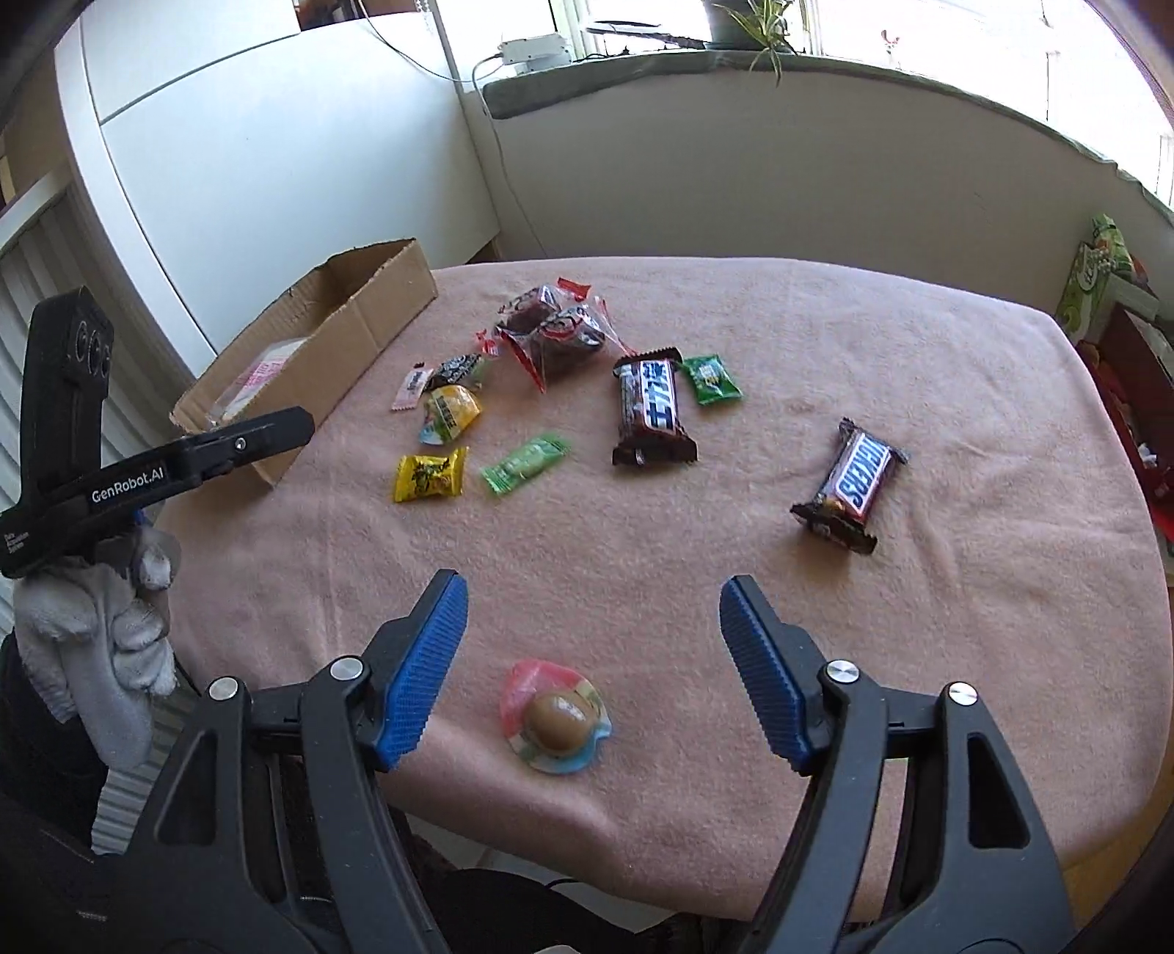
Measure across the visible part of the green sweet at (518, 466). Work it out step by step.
Real size ≈ 4.7 cm
Edges: (488, 485), (563, 439)
Apparent size = √((563 − 488)² + (485 − 439)²) = 88 px
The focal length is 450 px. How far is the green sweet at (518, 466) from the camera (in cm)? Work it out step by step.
Depth = focal length × real size ÷ apparent size = 450 × 4.7 ÷ 88 = 24.0 cm
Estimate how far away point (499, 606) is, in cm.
18.7
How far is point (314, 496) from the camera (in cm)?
25.4
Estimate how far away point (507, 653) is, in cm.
17.3
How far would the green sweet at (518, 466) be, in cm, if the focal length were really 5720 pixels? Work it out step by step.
Depth = focal length × real size ÷ apparent size = 5720 × 4.7 ÷ 88 = 305.5 cm
